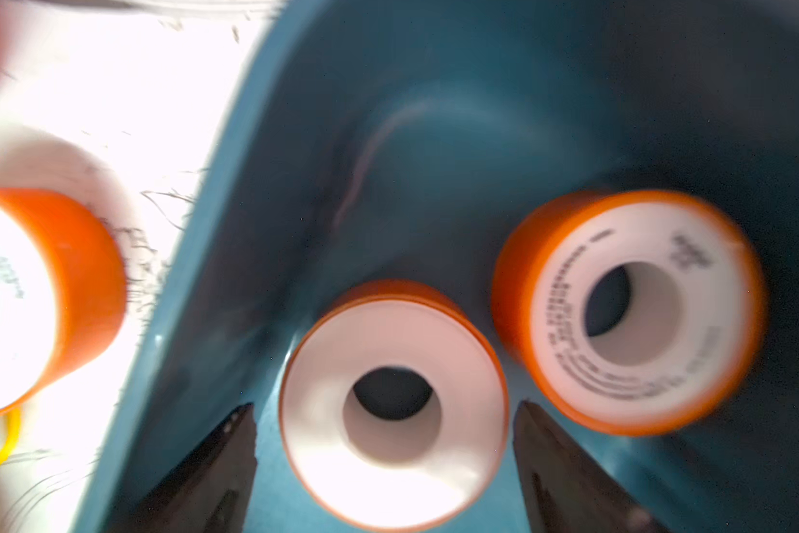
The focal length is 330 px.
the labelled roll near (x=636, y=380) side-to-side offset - right by 3 inches
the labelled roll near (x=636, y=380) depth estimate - 4 inches
